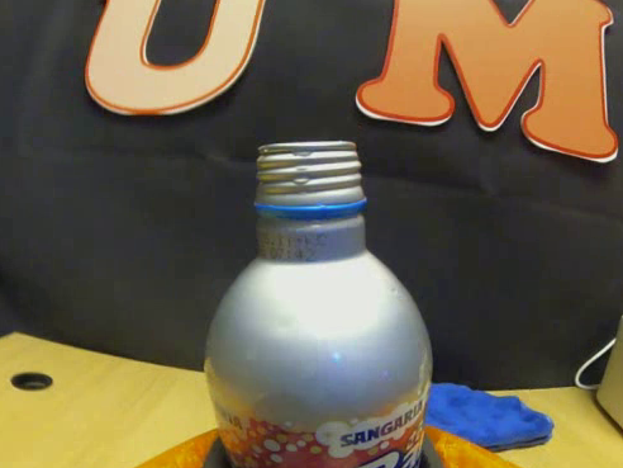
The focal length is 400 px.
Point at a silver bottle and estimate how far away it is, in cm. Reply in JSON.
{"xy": [317, 363], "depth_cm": 8.4}
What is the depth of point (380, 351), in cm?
8.8
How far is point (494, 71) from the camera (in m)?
0.413
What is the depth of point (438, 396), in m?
0.442
